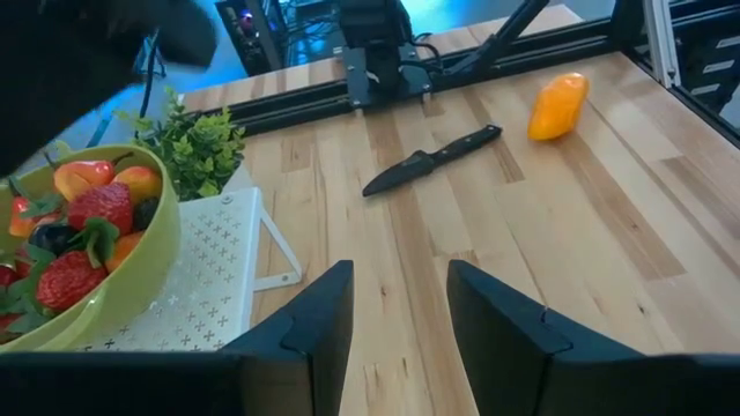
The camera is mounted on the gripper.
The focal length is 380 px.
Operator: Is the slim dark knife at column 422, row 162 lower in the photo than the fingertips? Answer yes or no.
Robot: no
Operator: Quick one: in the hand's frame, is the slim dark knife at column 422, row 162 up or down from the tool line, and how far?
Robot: 4.7 cm down
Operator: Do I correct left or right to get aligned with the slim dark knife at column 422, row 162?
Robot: right
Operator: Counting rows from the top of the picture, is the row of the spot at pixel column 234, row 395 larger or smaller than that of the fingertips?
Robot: larger
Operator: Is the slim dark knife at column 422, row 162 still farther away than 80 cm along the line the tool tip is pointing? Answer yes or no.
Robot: no
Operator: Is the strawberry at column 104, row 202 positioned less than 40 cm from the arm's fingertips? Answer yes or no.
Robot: yes
